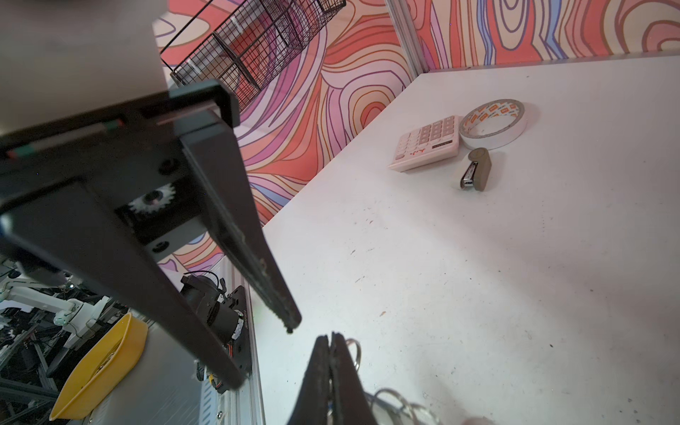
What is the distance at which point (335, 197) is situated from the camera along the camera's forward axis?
566mm

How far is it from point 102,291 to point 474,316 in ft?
1.009

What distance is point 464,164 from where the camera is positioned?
0.364 m

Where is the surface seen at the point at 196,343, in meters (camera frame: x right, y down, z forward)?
(-0.040, 0.038, 0.074)

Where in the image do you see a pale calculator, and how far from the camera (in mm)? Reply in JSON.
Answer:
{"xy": [427, 143], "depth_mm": 445}

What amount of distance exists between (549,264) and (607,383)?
9.9 centimetres

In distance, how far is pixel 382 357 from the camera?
0.947 ft

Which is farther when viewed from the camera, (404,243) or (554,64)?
(554,64)

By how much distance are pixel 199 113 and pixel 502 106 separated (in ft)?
1.581

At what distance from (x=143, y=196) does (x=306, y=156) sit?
2.093ft

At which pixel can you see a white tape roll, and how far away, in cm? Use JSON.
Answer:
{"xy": [495, 123], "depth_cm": 41.0}

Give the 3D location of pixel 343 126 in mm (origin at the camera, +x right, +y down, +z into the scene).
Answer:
(52, -244, 726)

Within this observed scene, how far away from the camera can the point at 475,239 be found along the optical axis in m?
0.308

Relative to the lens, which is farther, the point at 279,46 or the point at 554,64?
the point at 279,46

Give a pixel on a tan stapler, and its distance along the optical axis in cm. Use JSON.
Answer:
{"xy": [476, 168], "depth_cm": 34.4}

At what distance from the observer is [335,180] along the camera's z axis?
2.024 feet

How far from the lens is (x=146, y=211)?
0.109m

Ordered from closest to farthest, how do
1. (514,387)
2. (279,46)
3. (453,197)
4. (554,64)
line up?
1. (514,387)
2. (453,197)
3. (554,64)
4. (279,46)

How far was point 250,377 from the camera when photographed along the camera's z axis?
386 millimetres

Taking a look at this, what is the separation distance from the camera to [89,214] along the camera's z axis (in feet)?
0.234
